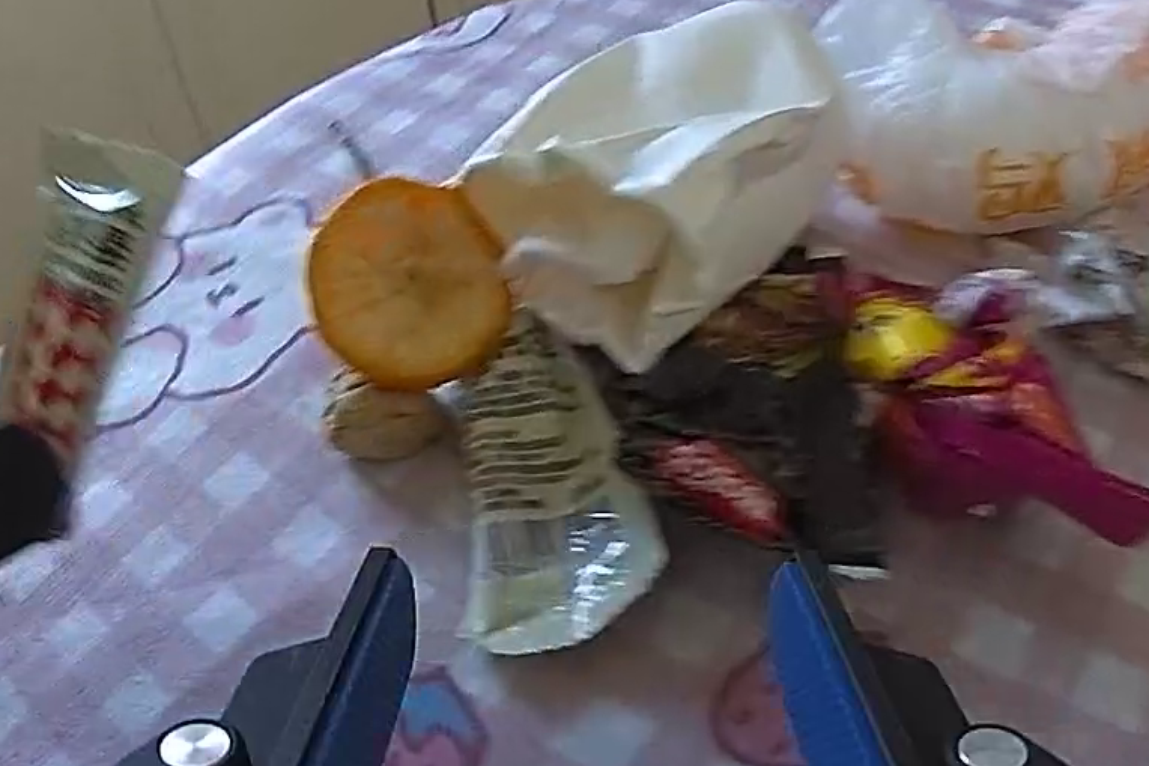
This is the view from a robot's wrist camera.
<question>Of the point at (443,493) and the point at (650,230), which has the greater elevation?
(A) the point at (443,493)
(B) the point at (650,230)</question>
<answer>(B)</answer>
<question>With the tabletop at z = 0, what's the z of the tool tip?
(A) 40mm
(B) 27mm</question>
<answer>(B)</answer>
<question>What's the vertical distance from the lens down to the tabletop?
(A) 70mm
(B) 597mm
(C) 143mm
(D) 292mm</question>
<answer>(C)</answer>
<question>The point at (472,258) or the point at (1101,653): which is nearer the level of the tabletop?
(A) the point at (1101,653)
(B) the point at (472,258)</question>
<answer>(A)</answer>
